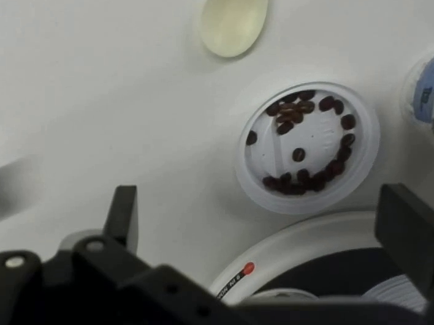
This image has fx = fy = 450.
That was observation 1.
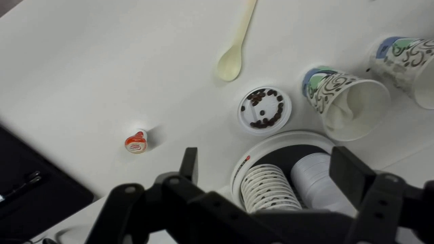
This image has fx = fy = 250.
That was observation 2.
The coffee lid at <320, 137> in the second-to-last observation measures 9.5 cm across.
